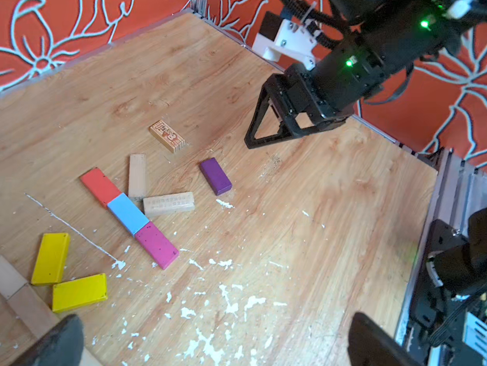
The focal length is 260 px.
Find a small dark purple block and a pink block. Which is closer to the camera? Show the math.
Small dark purple block: at (212, 171), depth ≈ 44.1 cm
Pink block: at (150, 236), depth ≈ 36.3 cm
Compare the depths: 36.3 < 44.1
Closer to the camera: pink block
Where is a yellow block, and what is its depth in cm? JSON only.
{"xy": [75, 293], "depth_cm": 31.2}
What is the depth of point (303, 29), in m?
0.315
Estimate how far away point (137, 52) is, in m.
0.589
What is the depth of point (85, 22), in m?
0.528
